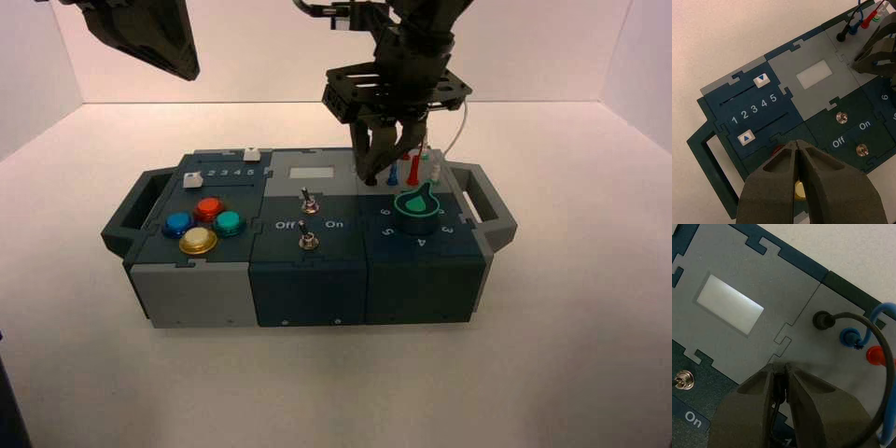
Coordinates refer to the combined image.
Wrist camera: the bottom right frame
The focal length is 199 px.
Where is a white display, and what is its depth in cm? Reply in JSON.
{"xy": [730, 304], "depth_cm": 15.2}
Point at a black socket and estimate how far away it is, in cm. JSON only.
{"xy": [823, 320], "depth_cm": 13.9}
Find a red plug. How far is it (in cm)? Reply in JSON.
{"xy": [876, 356], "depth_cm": 13.8}
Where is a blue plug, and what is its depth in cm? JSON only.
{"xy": [849, 337], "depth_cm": 14.0}
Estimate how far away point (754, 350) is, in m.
0.15
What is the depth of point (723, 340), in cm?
15.6
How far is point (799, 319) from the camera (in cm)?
14.5
